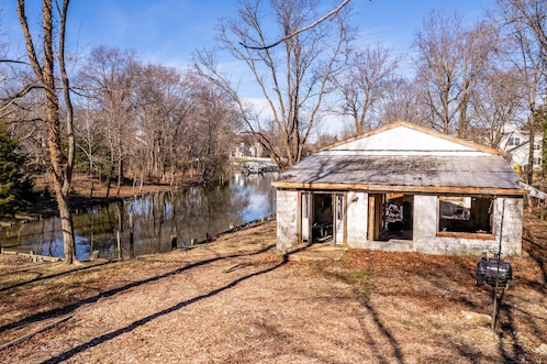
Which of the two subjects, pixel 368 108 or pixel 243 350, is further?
pixel 368 108

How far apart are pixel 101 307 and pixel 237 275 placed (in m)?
4.08

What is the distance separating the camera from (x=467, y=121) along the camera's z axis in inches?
1323

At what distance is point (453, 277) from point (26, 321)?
11183 mm

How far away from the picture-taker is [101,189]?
129 ft

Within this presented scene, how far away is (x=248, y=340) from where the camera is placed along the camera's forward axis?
720 centimetres

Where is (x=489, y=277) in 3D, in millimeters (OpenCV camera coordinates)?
(5660, 2511, 10300)

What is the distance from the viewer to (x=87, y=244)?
836 inches

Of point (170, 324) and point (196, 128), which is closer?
point (170, 324)

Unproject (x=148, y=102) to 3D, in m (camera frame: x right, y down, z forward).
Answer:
(-16.22, -10.28, 47.40)

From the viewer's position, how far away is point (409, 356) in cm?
678

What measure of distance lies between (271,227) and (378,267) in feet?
33.9

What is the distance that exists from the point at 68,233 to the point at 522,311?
533 inches

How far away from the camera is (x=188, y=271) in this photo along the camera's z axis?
39.6ft

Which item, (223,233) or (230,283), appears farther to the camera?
(223,233)

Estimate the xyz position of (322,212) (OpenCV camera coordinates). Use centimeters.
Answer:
(255, 162, 2004)

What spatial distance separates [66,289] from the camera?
33.1 ft

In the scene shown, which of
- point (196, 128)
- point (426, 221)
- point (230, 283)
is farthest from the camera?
point (196, 128)

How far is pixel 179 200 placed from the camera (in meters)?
38.3

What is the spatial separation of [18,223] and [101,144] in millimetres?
18341

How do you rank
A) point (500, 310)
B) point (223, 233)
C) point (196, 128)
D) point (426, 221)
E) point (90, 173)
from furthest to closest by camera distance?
1. point (196, 128)
2. point (90, 173)
3. point (223, 233)
4. point (426, 221)
5. point (500, 310)

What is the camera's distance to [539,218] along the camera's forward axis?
22.4 metres

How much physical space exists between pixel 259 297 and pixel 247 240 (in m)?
8.16
